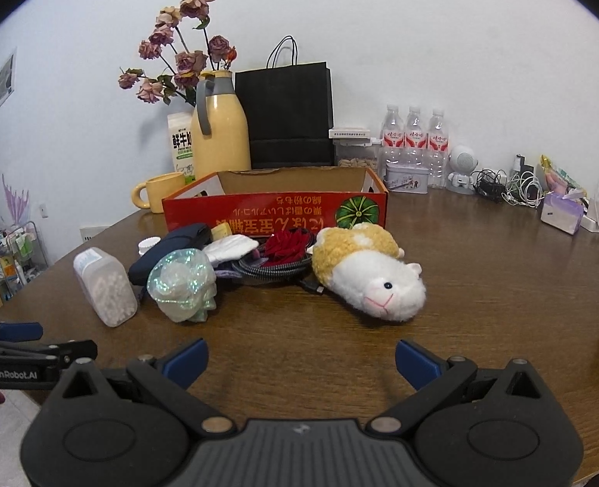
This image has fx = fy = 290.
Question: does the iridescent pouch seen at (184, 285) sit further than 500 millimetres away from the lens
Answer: No.

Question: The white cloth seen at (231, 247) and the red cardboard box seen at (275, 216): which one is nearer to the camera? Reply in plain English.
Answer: The white cloth, I think.

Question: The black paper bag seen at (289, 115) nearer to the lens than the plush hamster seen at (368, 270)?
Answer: No.

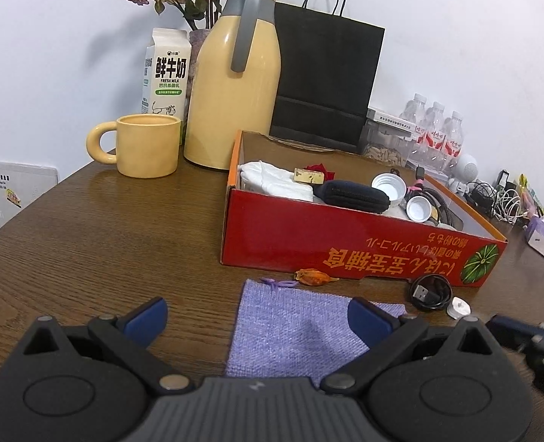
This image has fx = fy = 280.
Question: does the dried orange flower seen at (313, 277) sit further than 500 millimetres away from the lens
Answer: No.

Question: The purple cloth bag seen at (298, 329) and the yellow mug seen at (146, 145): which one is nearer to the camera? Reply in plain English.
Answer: The purple cloth bag, I think.

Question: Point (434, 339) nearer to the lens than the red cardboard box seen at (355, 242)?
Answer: Yes.

